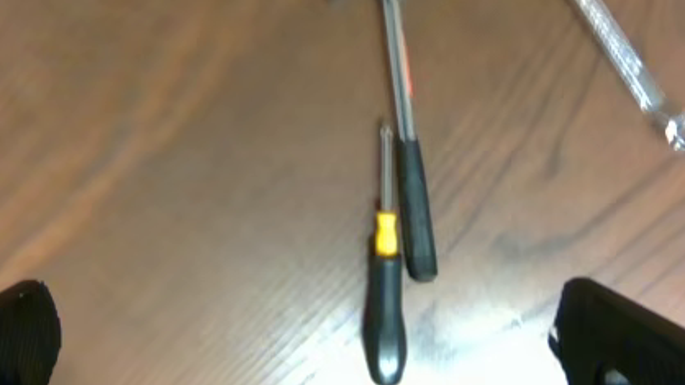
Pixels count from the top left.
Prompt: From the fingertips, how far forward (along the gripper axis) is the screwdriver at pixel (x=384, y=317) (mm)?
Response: 154 mm

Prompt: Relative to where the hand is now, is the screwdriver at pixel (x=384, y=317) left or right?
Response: right

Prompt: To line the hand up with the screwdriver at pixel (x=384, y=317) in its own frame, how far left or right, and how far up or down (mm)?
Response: right: 48 mm and down: 147 mm

